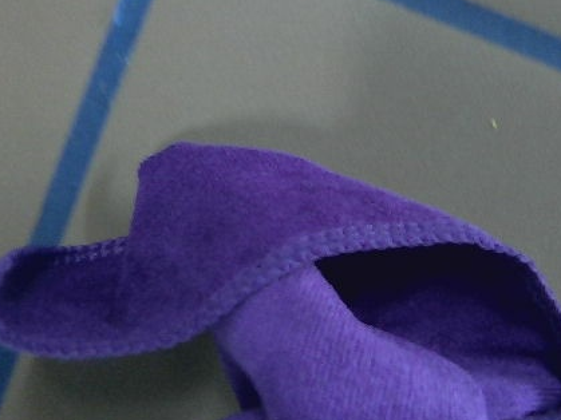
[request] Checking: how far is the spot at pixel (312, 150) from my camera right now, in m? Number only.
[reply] 0.208
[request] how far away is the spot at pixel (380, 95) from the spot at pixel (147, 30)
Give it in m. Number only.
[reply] 0.081
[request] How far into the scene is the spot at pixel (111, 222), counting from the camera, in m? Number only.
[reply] 0.209
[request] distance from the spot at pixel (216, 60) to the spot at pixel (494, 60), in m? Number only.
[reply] 0.094
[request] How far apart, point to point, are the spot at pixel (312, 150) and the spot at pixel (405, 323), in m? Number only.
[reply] 0.065
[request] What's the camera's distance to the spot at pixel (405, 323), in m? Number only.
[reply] 0.182
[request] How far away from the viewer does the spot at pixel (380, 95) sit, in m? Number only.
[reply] 0.207
